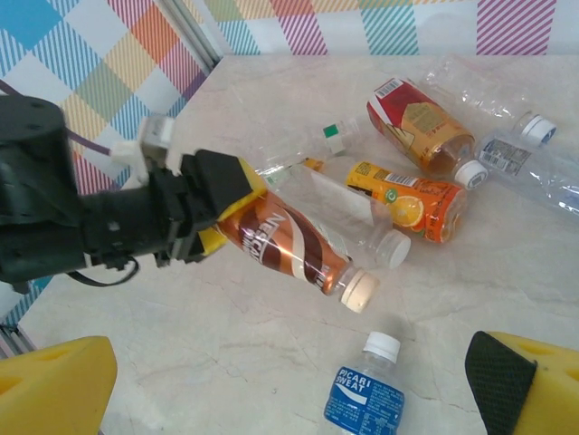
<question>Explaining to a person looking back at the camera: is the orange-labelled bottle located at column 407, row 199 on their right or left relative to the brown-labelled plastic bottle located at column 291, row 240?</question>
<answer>left</answer>
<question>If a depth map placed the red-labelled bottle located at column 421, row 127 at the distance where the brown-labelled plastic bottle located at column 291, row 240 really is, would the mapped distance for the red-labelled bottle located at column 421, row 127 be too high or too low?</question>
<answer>too low</answer>
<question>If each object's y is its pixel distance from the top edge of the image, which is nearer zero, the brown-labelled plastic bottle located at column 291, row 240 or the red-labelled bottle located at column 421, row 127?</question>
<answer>the red-labelled bottle</answer>
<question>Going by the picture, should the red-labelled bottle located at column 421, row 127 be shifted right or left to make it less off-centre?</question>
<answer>left</answer>
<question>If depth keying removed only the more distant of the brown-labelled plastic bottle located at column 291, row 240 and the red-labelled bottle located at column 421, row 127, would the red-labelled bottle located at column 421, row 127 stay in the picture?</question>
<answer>no</answer>
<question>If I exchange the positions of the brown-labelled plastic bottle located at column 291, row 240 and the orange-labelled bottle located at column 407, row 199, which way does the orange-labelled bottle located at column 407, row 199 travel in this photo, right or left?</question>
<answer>left</answer>
